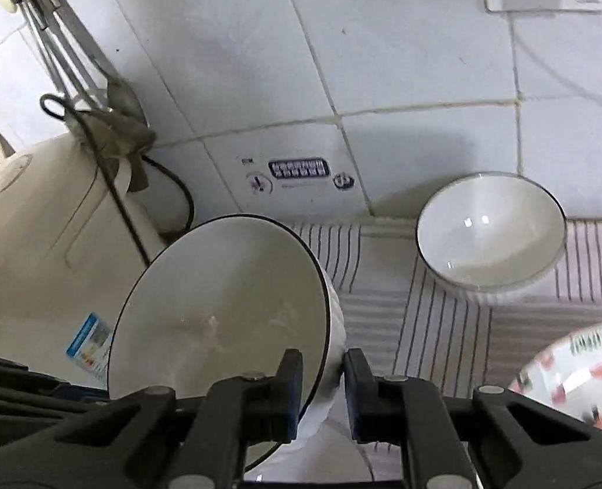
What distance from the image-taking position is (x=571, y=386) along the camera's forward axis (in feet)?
0.766

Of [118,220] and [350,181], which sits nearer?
[118,220]

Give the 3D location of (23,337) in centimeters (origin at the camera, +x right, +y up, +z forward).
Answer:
(-22.8, -7.3, 29.8)

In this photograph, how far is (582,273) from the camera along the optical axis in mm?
311

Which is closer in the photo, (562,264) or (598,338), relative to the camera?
(598,338)

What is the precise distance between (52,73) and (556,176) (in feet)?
1.639

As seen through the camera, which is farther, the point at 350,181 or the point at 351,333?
the point at 350,181

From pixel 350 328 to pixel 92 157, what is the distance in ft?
0.923

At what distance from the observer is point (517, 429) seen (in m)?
0.067

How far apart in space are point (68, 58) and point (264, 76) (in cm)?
21.2

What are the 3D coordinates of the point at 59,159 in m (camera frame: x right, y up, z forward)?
(-0.218, 0.078, 0.346)

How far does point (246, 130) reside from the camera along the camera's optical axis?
1.334 feet

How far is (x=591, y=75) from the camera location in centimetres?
25.3

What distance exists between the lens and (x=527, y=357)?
0.943 ft

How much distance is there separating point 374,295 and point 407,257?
48mm

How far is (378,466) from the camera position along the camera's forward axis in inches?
10.93

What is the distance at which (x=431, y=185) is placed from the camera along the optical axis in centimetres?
39.0

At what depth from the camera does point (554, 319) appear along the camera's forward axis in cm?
29.7

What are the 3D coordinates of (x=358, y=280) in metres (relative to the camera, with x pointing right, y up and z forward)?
(0.052, -0.032, 0.392)

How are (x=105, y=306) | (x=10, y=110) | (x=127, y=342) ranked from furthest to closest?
(x=10, y=110)
(x=105, y=306)
(x=127, y=342)

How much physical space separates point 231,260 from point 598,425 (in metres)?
0.247

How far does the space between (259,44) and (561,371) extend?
331 millimetres

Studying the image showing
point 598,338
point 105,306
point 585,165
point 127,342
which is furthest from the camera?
point 105,306
